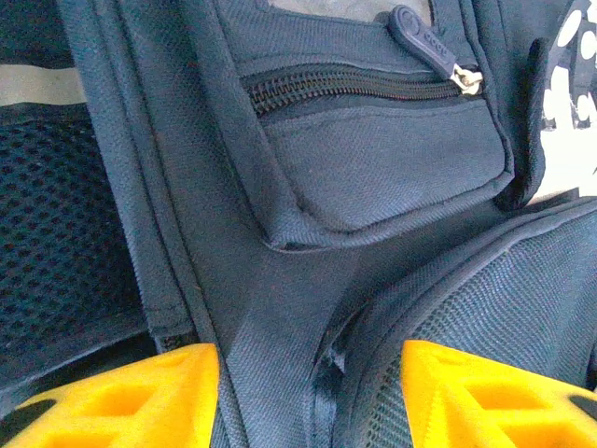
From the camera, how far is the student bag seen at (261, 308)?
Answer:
9.6 centimeters
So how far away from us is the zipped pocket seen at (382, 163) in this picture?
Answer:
10.5 centimeters
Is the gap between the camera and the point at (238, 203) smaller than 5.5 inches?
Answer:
yes
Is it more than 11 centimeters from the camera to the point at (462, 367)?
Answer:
no
